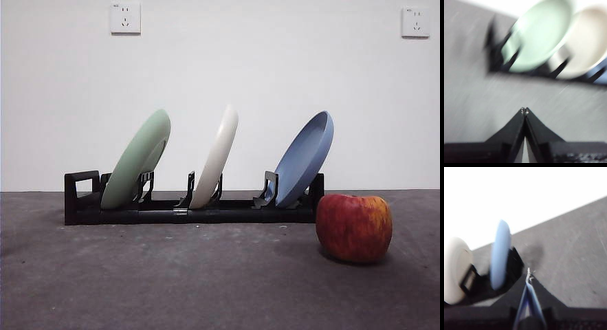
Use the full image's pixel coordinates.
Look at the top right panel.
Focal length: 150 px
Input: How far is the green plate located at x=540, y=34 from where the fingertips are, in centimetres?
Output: Approx. 28.4cm.
